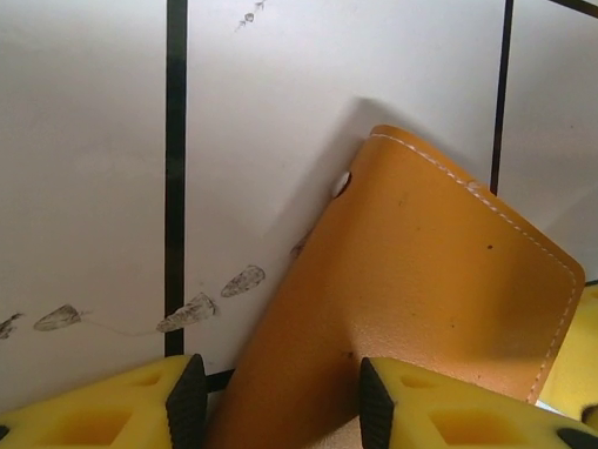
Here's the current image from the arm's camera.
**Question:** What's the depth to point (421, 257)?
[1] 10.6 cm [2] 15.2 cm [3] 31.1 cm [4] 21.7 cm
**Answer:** 1

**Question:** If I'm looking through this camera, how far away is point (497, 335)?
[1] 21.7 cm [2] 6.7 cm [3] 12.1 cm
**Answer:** 3

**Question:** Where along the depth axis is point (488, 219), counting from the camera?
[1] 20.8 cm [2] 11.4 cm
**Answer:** 2

